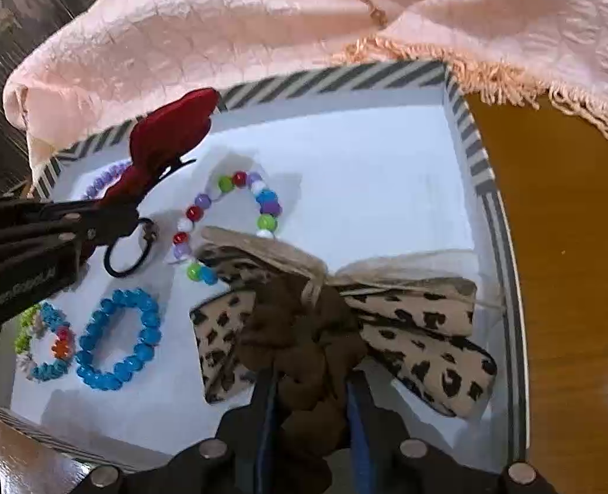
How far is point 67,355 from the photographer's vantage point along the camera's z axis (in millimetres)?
184

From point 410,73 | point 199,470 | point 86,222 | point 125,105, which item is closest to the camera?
point 199,470

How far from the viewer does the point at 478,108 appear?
0.663 ft

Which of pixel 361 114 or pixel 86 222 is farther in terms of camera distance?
pixel 361 114

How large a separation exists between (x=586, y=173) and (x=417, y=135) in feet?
0.347

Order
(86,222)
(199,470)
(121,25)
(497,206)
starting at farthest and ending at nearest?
(121,25)
(86,222)
(497,206)
(199,470)

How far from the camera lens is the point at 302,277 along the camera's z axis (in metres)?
0.141

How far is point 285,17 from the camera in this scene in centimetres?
24.6

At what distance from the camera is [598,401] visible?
0.102m

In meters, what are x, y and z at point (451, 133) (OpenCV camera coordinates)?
(0.085, -0.068, 0.190)

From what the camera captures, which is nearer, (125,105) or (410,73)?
(410,73)

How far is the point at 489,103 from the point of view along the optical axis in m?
0.202

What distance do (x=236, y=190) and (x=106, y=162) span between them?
152 millimetres

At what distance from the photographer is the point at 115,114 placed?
1.062 feet

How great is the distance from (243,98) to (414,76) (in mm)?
109

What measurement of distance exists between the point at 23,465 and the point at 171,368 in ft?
0.536

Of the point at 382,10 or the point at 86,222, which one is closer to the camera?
the point at 86,222

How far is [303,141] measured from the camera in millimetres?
217

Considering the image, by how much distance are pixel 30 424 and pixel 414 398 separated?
24.4cm

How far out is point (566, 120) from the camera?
18.0 cm

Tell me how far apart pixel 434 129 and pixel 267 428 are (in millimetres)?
184

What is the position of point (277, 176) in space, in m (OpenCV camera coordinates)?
(-0.016, -0.042, 0.208)

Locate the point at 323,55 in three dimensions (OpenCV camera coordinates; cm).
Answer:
(1.6, -16.3, 27.1)
